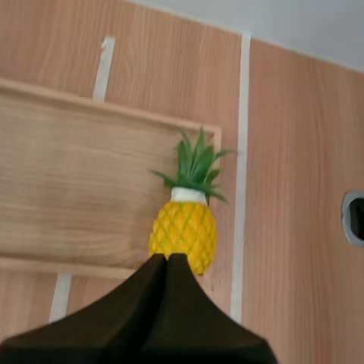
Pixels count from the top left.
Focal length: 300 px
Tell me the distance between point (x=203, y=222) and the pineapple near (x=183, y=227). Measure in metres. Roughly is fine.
0.02 metres
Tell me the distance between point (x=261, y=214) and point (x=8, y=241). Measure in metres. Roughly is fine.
0.25 metres
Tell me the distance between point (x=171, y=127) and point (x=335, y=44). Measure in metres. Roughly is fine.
0.26 metres
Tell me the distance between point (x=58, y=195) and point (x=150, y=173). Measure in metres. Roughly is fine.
0.09 metres
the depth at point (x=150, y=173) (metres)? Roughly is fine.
0.30 metres
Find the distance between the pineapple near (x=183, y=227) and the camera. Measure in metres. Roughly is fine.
0.23 metres
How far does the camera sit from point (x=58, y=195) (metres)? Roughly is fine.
0.27 metres
